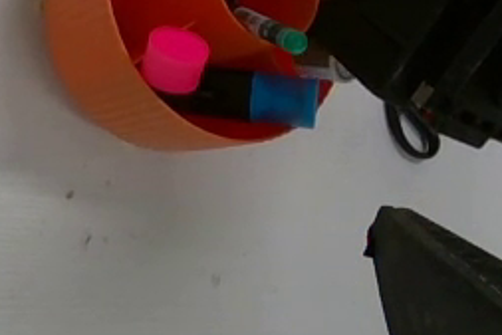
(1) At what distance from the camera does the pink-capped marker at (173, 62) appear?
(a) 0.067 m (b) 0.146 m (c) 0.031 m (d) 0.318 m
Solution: (d) 0.318 m
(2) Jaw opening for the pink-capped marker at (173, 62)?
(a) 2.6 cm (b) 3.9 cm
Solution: (a) 2.6 cm
